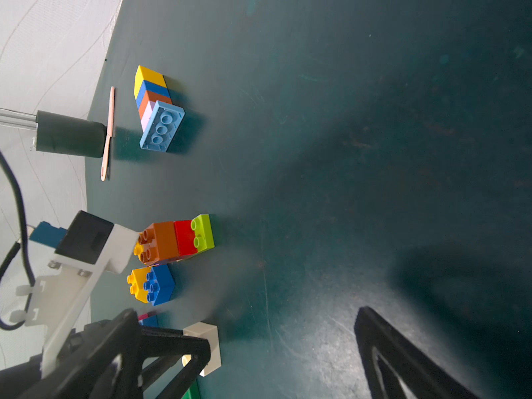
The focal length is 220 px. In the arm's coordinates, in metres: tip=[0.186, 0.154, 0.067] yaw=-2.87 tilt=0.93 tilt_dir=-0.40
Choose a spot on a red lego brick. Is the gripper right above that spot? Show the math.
Red lego brick: pixel (185, 234)
Where the gripper would land: (314, 290)
Offset right in the picture: about -0.128 m
Offset up in the picture: about 0.023 m
Picture right, in the arm's axes = (cos(yaw), sin(yaw)) = (cos(-2.87), sin(-2.87)) = (-0.963, -0.268)
Picture up, in the arm's axes = (-sin(yaw), cos(yaw)) = (0.268, -0.963)
Move = offset right * picture right + offset up * picture up = -0.128 * (-0.963, -0.268) + 0.023 * (0.268, -0.963) = (0.129, 0.012) m
Goal = tip + move = (0.186, 0.154) + (0.129, 0.012) = (0.315, 0.166) m
Length of the move = sqrt(0.129^2 + 0.012^2) = 0.130 m
Lined up (within 0.02 m)? 0.130 >= 0.02, so no
